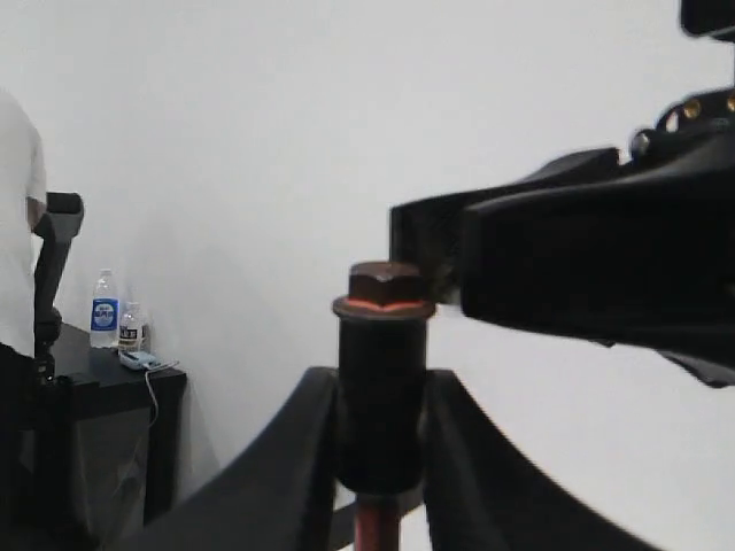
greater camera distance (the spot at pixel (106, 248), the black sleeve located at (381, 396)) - the spot at pixel (106, 248)
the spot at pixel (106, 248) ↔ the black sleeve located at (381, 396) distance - 1.8 m
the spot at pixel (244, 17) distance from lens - 1.2 m
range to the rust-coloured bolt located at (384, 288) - 0.1 m
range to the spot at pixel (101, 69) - 1.7 m
